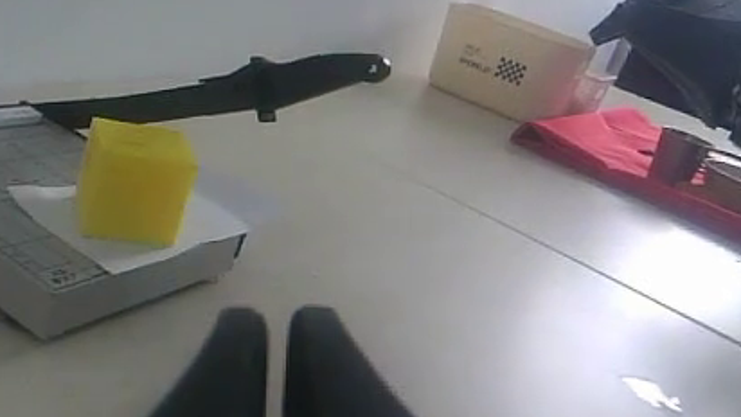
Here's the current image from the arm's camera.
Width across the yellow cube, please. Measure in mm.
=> 72 mm
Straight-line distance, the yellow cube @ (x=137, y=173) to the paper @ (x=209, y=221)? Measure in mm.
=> 93 mm
